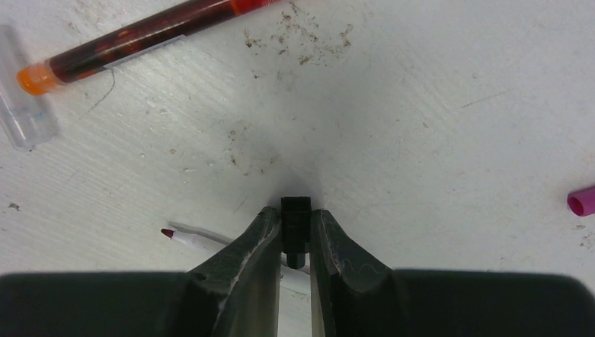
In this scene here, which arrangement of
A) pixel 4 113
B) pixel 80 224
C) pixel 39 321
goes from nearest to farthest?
pixel 39 321 → pixel 4 113 → pixel 80 224

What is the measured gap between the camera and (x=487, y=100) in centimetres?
13.2

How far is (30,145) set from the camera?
126 millimetres

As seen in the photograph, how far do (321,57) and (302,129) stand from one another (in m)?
0.029

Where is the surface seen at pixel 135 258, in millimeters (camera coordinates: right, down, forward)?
(-78, 43, 158)

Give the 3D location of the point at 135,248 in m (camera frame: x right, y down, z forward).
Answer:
(-0.076, 0.038, 0.155)

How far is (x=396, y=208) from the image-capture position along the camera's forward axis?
154 mm

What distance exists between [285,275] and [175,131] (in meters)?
0.089

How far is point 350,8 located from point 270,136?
0.055 m

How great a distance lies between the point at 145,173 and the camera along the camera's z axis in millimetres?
138

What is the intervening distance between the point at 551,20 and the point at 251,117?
11.7 centimetres

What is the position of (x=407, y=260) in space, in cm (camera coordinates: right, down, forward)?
(5.7, 4.7, 16.9)

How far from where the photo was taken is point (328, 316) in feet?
0.202

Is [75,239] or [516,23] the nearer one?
[516,23]

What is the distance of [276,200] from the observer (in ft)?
0.484

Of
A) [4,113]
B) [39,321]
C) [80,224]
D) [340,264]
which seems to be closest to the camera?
[39,321]

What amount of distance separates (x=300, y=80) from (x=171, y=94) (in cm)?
4.8

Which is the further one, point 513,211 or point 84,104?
point 513,211

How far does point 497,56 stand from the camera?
0.407 feet

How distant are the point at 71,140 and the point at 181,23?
0.217ft

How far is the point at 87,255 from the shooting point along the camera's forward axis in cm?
15.6

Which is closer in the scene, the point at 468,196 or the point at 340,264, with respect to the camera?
the point at 340,264

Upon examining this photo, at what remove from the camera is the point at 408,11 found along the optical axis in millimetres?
115
